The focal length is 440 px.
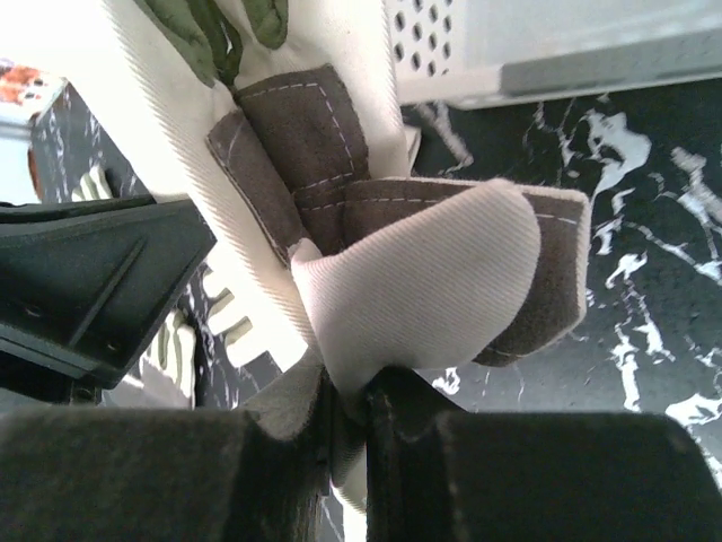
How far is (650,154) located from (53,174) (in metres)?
0.825

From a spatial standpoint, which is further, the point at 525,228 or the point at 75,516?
the point at 525,228

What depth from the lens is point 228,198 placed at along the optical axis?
0.350 ft

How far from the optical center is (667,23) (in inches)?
8.23

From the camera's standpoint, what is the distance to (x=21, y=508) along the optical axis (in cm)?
2.9

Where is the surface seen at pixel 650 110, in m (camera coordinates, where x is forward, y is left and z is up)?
(0.218, -0.144, 0.083)

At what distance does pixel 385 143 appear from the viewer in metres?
0.115

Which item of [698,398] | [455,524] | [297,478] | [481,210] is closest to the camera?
[455,524]

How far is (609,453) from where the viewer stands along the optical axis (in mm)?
31

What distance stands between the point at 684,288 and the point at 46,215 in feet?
0.932

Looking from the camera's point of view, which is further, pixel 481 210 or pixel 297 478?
pixel 481 210

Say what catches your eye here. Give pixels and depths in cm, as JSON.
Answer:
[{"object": "basket", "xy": [451, 45], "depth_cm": 25.6}, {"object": "table", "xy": [653, 203], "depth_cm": 22.1}, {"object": "folded glove", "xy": [429, 277], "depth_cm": 7.9}]

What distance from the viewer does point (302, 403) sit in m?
0.080

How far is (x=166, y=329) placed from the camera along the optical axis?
506mm

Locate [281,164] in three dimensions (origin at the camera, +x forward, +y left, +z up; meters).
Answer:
(0.119, 0.022, 0.030)

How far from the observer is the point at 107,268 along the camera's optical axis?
0.550ft

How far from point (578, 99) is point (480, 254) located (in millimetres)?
210

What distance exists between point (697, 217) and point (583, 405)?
0.377ft
